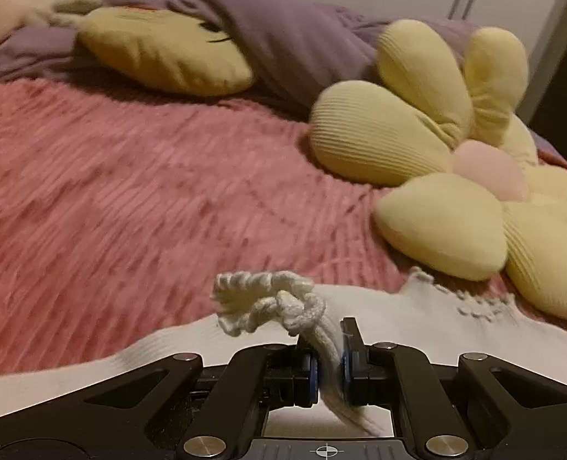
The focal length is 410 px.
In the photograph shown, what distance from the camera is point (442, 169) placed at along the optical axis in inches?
19.87

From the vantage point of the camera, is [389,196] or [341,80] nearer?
[389,196]

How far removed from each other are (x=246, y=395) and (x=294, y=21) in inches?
23.69

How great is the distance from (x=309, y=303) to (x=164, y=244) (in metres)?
0.241

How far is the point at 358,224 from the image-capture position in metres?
0.432

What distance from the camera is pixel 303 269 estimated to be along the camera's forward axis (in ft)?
1.157

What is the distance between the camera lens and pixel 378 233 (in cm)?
41.6

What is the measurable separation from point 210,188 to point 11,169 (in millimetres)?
217

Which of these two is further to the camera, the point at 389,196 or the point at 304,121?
the point at 304,121

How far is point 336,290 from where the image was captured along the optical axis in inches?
12.55

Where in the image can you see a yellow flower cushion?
(461,173)

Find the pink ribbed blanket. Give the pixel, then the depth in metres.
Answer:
[104,206], 0.347 metres

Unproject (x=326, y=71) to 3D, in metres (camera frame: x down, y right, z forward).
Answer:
(-0.229, 0.059, 0.558)

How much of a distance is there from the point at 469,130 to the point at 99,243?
52.1cm

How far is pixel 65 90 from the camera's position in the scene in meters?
0.518

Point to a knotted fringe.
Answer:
(263, 298)

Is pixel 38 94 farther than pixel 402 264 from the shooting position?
Yes

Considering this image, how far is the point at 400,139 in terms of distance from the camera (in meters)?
0.484

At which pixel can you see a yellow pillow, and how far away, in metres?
[164,52], 0.509 metres

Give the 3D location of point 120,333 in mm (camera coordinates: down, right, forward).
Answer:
(70, -112, 258)

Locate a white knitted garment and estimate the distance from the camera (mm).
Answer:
[461,332], 322 mm

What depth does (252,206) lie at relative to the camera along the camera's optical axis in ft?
1.351
